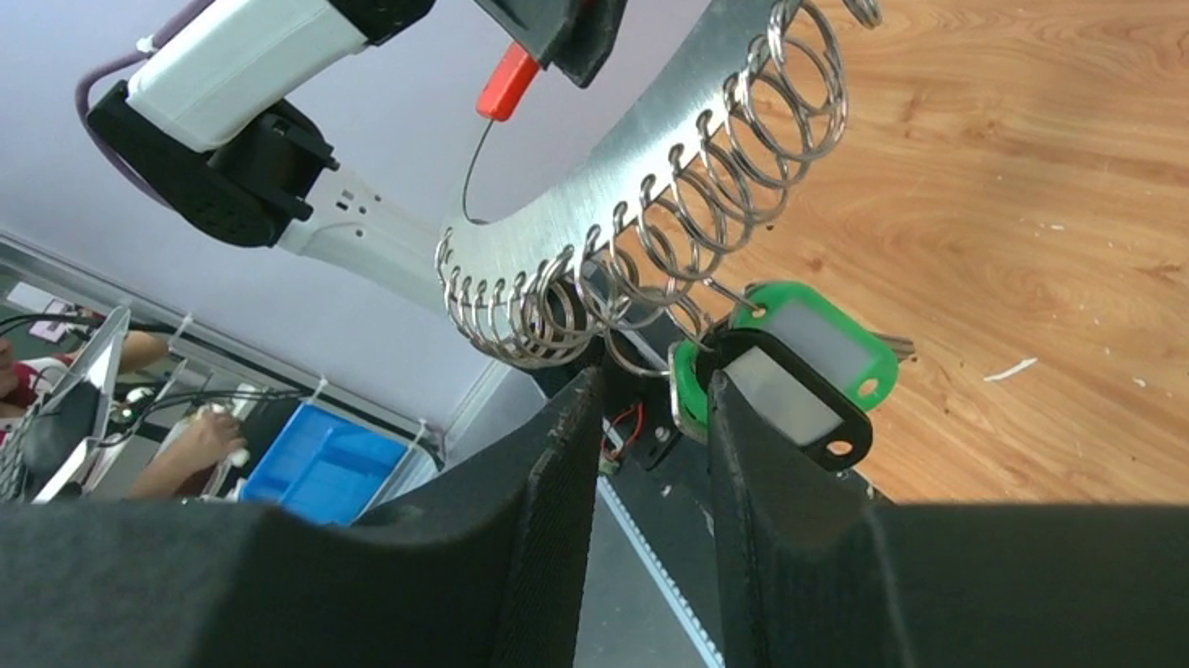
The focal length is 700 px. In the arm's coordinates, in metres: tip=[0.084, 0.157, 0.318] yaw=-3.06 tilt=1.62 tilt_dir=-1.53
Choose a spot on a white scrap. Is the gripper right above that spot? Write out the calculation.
White scrap: pixel (1000, 376)
Spot straight below the gripper: below the image
Error right in the image ≈ 0.002 m
Error up in the image ≈ 0.177 m
Image right, in the arm's axes = (cos(yaw), sin(yaw)) = (cos(-3.06), sin(-3.06)) = (-0.997, -0.082)
Image up, in the arm's axes = (-sin(yaw), cos(yaw)) = (0.082, -0.997)
Move = error right × image right + error up × image up = 0.002 × (-0.997, -0.082) + 0.177 × (0.082, -0.997) = (0.013, -0.177) m
Target = tip + move = (0.084, 0.157) + (0.013, -0.177) = (0.097, -0.020) m
Length of the move = √(0.013² + (-0.177)²) = 0.177 m
Lined up (within 0.02 m)? 0.177 ≥ 0.02, so no
